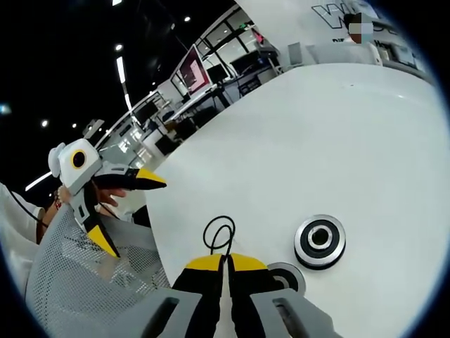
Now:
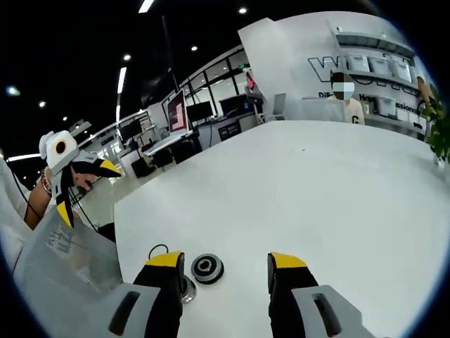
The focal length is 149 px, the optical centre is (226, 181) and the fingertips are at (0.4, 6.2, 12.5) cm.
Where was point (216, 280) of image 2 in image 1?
[336, 261]
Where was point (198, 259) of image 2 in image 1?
[307, 226]
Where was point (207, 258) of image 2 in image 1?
[323, 224]
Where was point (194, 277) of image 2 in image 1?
[299, 259]
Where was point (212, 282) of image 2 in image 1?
[331, 264]
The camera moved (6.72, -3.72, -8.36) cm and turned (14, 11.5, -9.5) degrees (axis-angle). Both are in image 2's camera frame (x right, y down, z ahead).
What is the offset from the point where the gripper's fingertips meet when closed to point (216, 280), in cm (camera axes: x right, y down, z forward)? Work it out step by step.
Match in image 1: (336, 261)
Lens distortion: too large to triangulate
Depth ≈ 16.1 cm
Right of the camera ≈ -1.2 cm
Down from the camera ≈ 12.8 cm
From the fingertips = (right, down, depth) - fingertips = (-1.2, 12.8, 16.1) - (0.4, 6.2, 12.5) = (-1.6, 6.6, 3.6) cm
Between the fingers? no
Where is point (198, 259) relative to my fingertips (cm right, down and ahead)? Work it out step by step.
Match in image 1: (307, 226)
Lens distortion: too large to triangulate
Depth ≈ 18.0 cm
Right of the camera ≈ -3.8 cm
Down from the camera ≈ 10.6 cm
From the fingertips = (right, down, depth) - fingertips = (-3.8, 10.6, 18.0) - (0.4, 6.2, 12.5) = (-4.2, 4.4, 5.5) cm
Between the fingers? no
